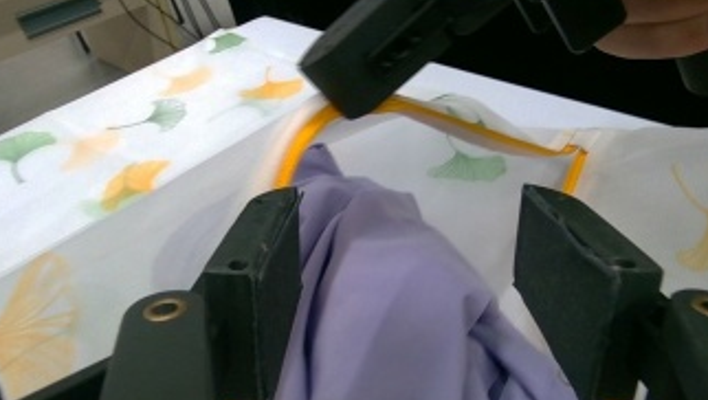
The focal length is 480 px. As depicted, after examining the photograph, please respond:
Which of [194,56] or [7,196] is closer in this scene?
[7,196]

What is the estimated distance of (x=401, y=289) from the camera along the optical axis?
0.500ft

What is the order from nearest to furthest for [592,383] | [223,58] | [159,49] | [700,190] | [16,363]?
[592,383]
[16,363]
[700,190]
[223,58]
[159,49]

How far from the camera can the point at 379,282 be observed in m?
0.15

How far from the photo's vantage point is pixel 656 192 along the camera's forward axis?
290 millimetres

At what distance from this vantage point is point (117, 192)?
0.32 meters

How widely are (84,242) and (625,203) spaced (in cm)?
32.8

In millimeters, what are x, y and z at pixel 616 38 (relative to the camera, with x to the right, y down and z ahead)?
(89, -55, 158)

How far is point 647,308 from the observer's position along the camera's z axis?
0.230ft

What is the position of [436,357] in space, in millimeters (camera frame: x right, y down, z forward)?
(24, 47, 141)

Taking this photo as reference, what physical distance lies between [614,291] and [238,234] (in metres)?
0.06

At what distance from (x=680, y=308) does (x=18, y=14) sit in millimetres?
1478

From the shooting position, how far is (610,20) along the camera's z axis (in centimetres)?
14.4

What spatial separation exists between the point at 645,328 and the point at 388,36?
99 mm

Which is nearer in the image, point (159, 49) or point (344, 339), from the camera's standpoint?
point (344, 339)

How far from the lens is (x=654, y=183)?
295mm

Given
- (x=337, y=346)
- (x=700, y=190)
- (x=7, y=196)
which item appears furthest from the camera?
(x=7, y=196)

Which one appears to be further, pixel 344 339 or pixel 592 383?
pixel 344 339

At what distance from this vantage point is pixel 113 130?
37.9 centimetres

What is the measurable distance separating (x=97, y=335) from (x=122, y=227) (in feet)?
0.26

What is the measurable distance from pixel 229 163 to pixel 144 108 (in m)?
0.12

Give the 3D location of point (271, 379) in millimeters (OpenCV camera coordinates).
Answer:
(-13, 29, 78)

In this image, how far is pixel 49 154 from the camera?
0.36m
